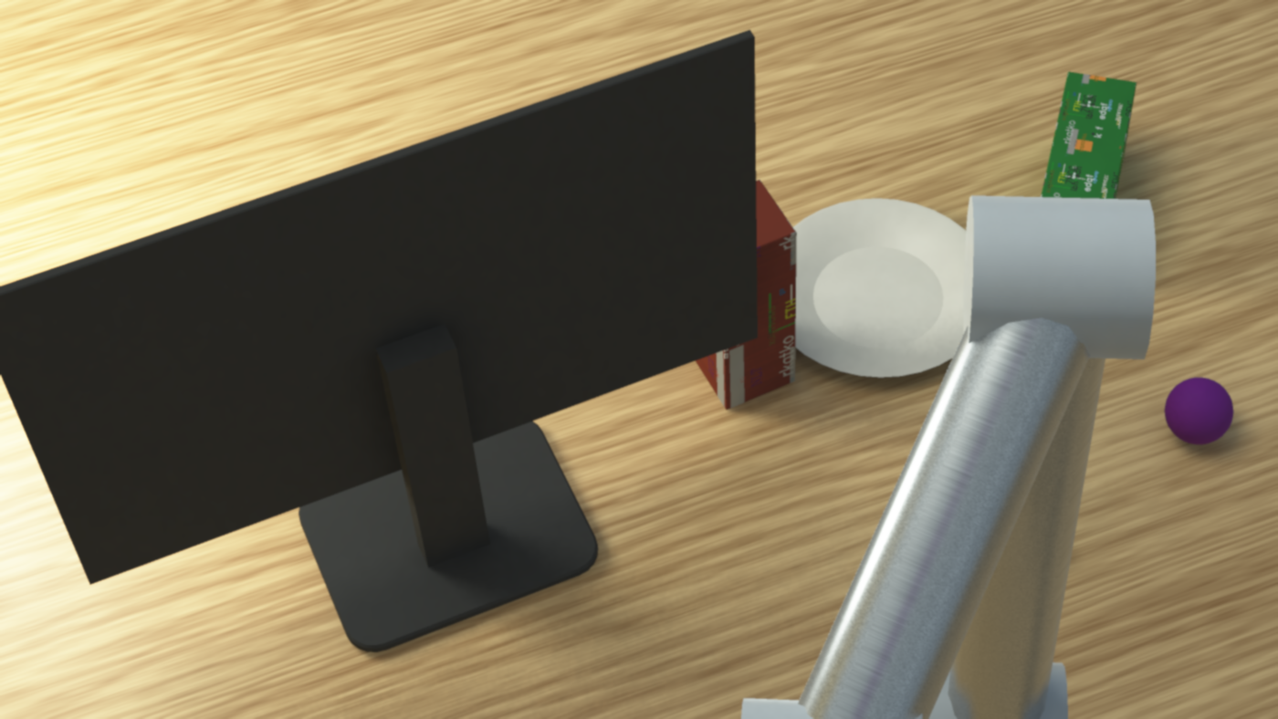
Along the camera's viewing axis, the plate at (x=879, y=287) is 2.17 m out.
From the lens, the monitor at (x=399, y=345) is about 1.81 m away.
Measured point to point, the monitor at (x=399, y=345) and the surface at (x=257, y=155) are 0.56 m apart.
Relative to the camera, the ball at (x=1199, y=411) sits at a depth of 2.02 m.
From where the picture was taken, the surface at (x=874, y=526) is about 2.03 m away.
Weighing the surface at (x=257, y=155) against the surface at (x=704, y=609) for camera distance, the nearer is the surface at (x=704, y=609).
